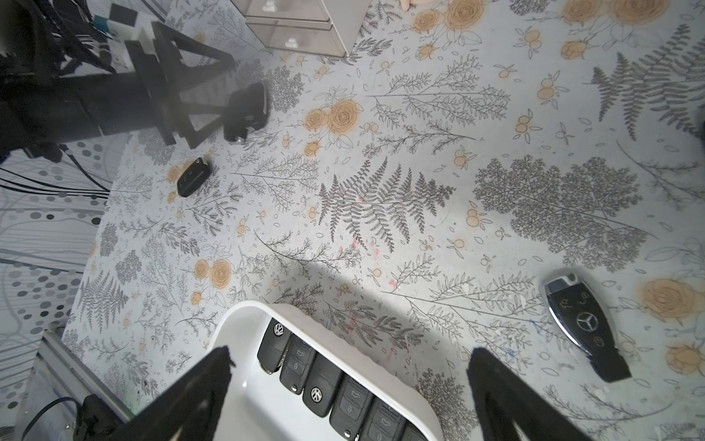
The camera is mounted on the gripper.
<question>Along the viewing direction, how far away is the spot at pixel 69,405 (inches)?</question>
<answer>Estimated at 17.2 inches.</answer>
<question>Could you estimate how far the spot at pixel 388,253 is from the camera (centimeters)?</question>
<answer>About 26.9 centimeters.</answer>
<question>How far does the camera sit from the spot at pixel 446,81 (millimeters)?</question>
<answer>I'd say 275 millimeters.</answer>
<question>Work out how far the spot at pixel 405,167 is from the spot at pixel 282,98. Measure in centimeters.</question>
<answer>Just about 21.5 centimeters.</answer>
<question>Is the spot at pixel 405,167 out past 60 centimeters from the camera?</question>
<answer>no</answer>
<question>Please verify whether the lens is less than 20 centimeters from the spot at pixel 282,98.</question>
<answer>no</answer>
